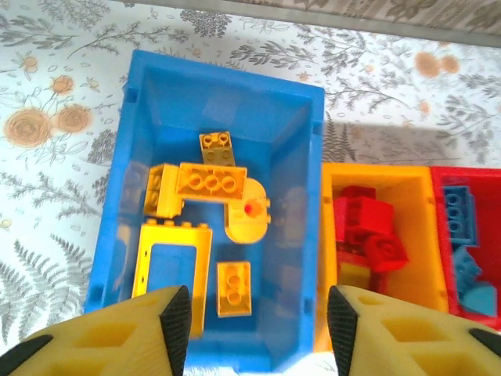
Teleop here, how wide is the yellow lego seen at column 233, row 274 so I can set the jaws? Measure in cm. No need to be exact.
3 centimetres
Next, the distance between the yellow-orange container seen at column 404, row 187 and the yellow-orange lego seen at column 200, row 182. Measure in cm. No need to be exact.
21 centimetres
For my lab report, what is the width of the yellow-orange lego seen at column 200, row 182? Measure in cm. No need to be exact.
3 centimetres
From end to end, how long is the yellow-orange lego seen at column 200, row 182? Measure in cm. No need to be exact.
6 centimetres
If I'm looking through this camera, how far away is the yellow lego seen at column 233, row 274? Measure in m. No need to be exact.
0.29 metres
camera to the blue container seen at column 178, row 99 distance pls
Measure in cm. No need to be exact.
27 centimetres
